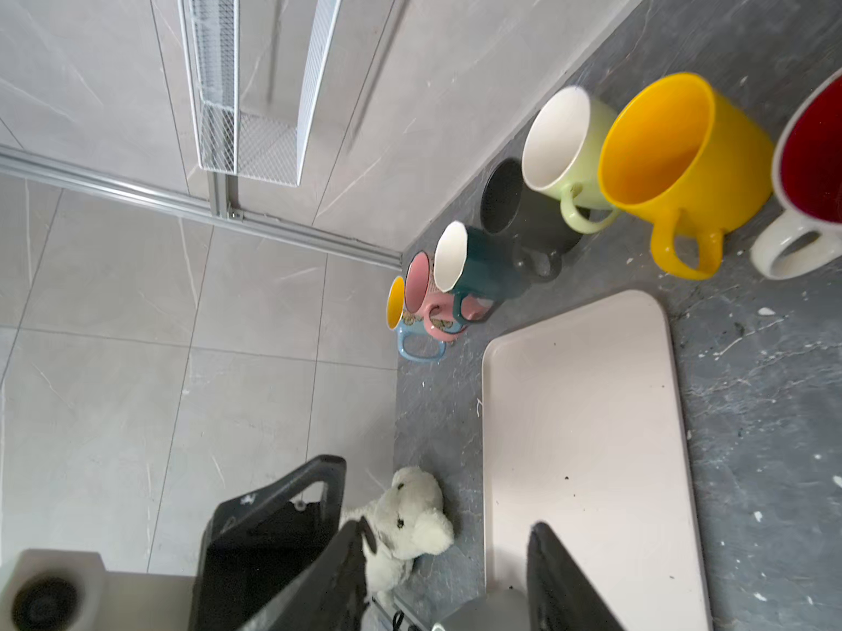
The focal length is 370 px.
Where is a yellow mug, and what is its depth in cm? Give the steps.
Location: (681, 144)
Edges: (617, 118), (743, 224)
Size in the image = sqrt((743 - 617)**2 + (224 - 118)**2) = 165 px
Physical size ~ 11.5 cm
Distance = focal length * physical size / size in the image = 370 * 11.5 / 165 = 25.8 cm
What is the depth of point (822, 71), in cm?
25.1
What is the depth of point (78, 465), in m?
0.644
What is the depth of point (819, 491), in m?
0.224
